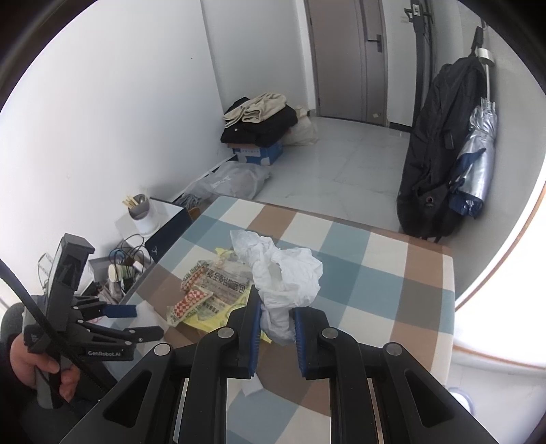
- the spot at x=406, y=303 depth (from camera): 21.6 centimeters
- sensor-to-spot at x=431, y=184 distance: 33.8 centimeters
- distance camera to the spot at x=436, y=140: 28.6 centimeters
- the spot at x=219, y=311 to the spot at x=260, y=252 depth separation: 10.3 centimeters
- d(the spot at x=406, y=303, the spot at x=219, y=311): 22.6 centimeters
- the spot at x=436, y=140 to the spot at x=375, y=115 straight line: 212.3 centimeters
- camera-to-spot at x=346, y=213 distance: 97.6 centimeters
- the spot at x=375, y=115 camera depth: 187.9 centimeters
